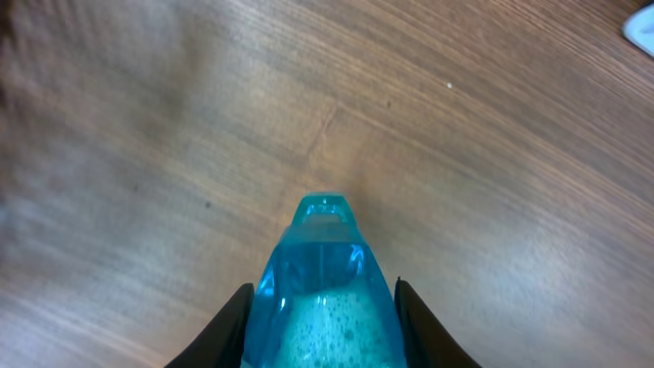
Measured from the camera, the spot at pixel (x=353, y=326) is 7 cm away.
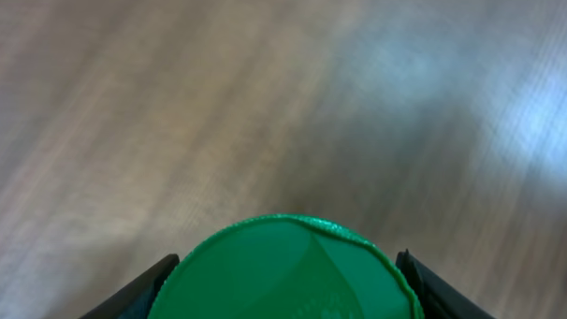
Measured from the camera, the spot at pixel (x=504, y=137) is 21 cm away.
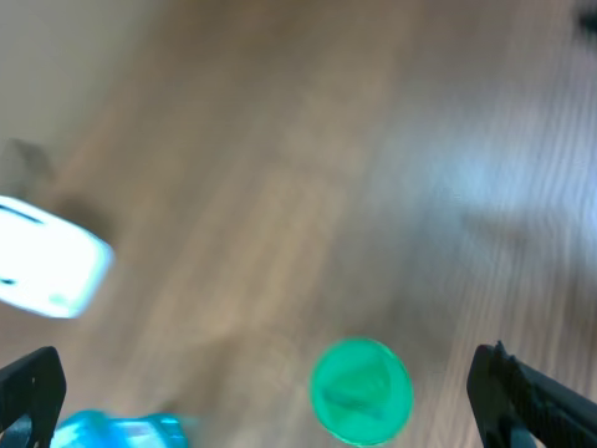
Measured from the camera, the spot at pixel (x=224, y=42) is 57 cm away.
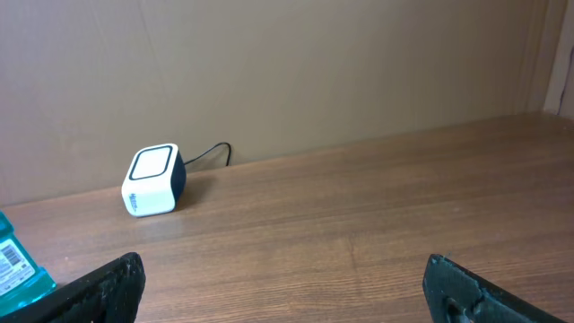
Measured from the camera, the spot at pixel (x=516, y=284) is 27 cm away.
